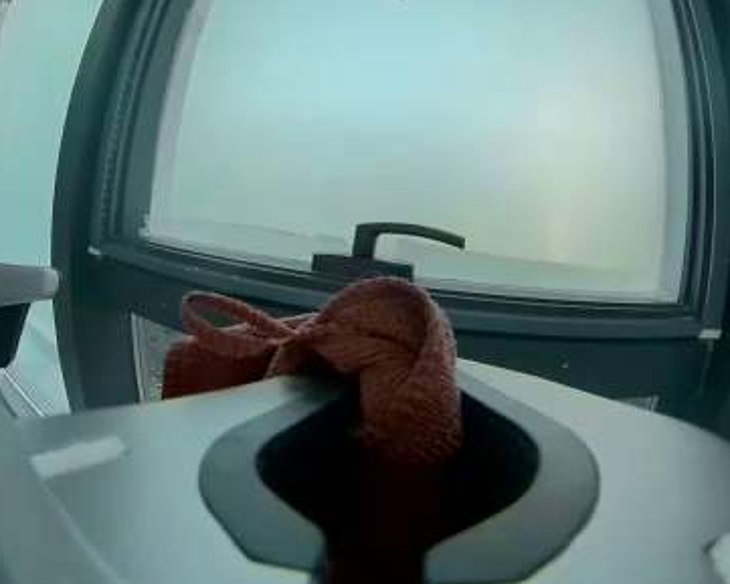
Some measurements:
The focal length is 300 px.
> Is the rust-red woven cloth @ <379, 344> farther from the camera than point <480, 93>, or is it the other way around? Use a full sentence.
Of the rust-red woven cloth @ <379, 344> and point <480, 93>, the one with the larger depth is point <480, 93>.
> Tell me how far into the scene point <156, 314> sits, measured from the camera. Roughly is fine. Use a full sentence.
In camera coordinates, point <156, 314> has a depth of 41 centimetres.
> Depth reading at point <658, 227>? Roughly is fine. Use a full sentence.
As far as I can tell, point <658, 227> is 28 centimetres from the camera.
> What's the depth to point <231, 225>? Roughly is fine. Use a full sentence.
The picture puts point <231, 225> at a depth of 42 centimetres.
> Which is the closer of the two, point <278, 154> or point <409, 384>? Use a full sentence.
Looking at point <278, 154> and point <409, 384>, what sits nearer the lens is point <409, 384>.
> Depth reading at point <189, 93>? Roughly is fine. Use a full sentence.
Point <189, 93> has a depth from the camera of 40 centimetres.
